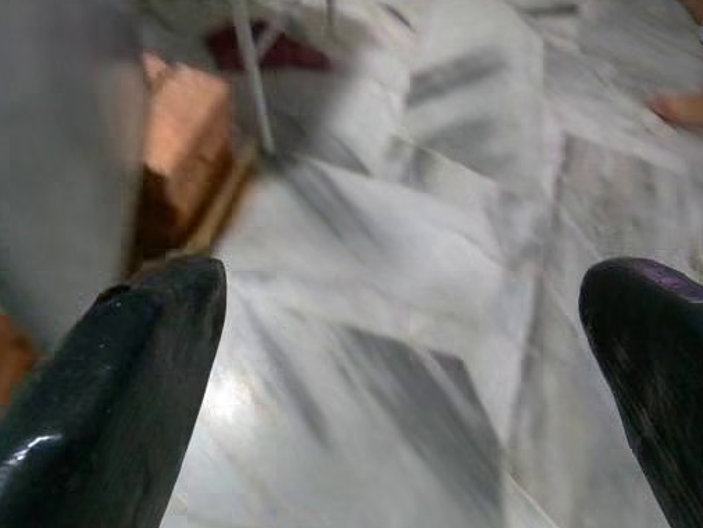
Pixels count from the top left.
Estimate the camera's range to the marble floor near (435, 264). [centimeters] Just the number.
100
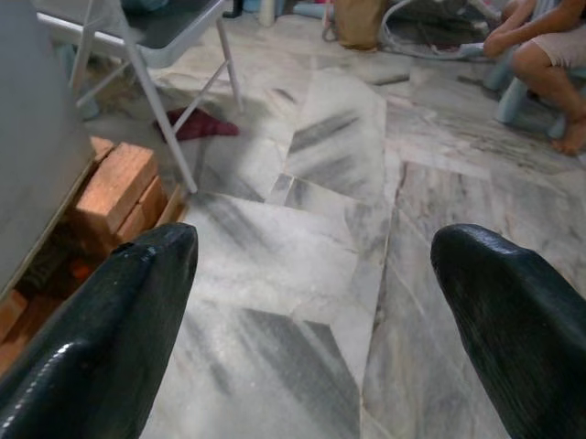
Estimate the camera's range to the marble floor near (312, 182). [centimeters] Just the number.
113
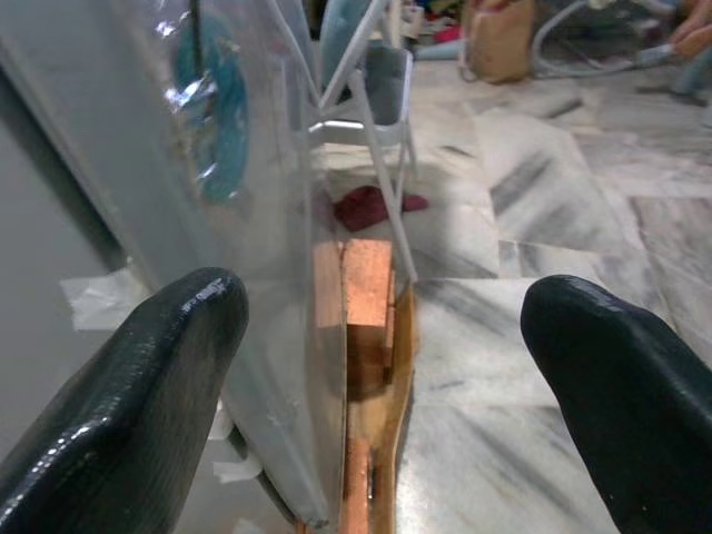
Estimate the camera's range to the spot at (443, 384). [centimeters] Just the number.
89
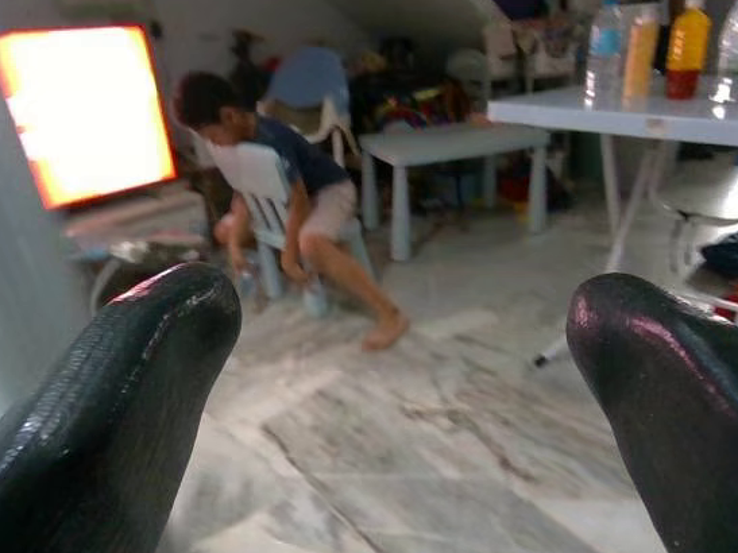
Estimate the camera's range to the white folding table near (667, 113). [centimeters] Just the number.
94
